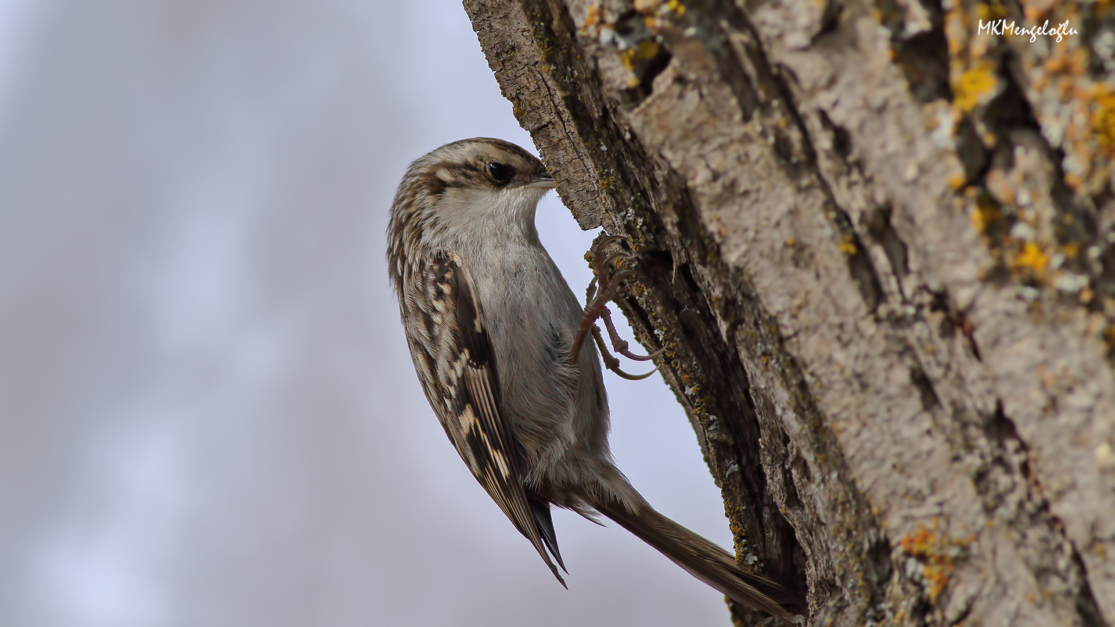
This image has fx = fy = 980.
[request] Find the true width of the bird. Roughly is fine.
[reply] About 2 inches.
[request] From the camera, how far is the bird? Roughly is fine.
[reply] About 8 inches.
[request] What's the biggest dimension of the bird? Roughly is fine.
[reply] About 5 inches.
